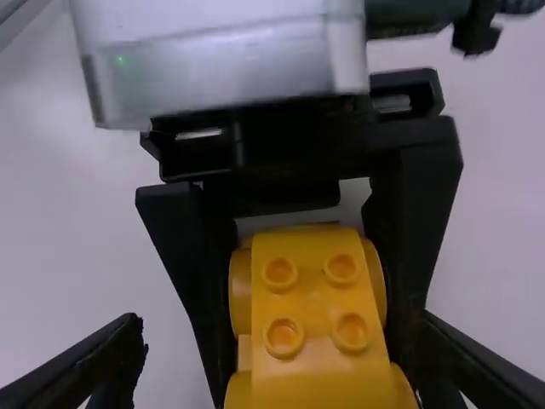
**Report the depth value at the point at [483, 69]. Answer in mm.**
248 millimetres

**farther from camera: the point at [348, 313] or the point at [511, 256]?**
the point at [511, 256]

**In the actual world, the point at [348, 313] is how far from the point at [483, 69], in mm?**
250 millimetres

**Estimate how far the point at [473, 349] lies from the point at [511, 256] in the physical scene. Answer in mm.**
109 millimetres

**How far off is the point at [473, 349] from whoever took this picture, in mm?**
68 millimetres

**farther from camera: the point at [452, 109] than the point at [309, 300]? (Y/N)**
Y

